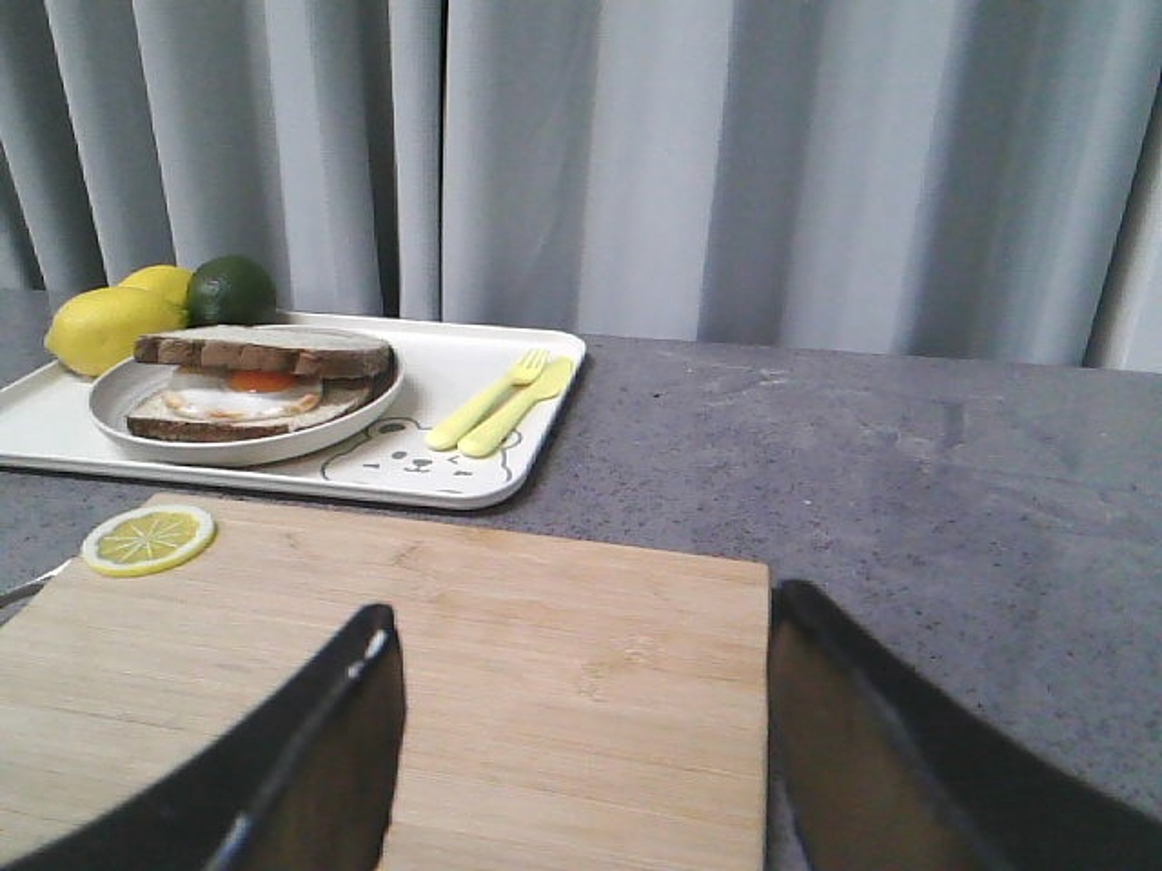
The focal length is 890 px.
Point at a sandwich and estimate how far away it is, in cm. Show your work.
Location: (244, 381)
Endpoints: (166, 383), (389, 383)
Size in pixels = 389 - 166 = 223 px
True size: about 14.1 cm
Distance from the camera = focal length * true size / size in pixels = 890 * 14.1 / 223 = 56.3 cm
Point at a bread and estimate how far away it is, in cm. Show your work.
Location: (293, 349)
Endpoints: (137, 339), (390, 359)
Size in pixels = sqrt((390 - 137)^2 + (359 - 339)^2) = 254 px
True size: about 16.1 cm
Distance from the camera = focal length * true size / size in pixels = 890 * 16.1 / 254 = 56.4 cm
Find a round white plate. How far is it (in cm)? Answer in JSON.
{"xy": [115, 394], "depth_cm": 59.6}
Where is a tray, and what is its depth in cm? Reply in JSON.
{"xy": [385, 463], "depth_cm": 54.3}
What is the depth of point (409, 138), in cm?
72.2
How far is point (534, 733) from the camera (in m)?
0.33
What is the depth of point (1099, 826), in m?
0.06
